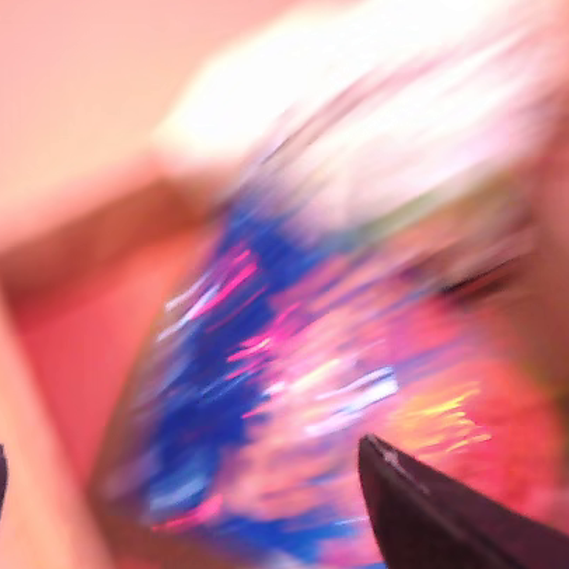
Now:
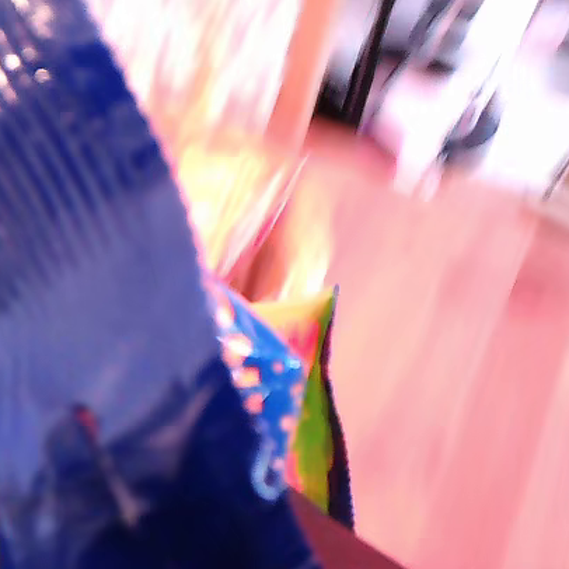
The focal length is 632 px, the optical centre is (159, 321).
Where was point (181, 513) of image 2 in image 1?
moved
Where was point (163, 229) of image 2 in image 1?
moved
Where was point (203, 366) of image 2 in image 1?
moved
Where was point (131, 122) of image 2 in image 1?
moved
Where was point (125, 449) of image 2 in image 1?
moved
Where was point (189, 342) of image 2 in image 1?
moved
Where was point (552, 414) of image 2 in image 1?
out of view
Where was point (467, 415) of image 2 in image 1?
out of view
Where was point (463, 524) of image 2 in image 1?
out of view
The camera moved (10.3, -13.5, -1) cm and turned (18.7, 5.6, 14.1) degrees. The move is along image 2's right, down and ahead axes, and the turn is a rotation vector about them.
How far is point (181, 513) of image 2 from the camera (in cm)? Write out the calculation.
Match in image 1: it moved, so can't triangulate
Depth by eye ≈ 6.2 cm
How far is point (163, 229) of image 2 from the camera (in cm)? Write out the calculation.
Match in image 1: it moved, so can't triangulate
Depth by eye ≈ 6.6 cm
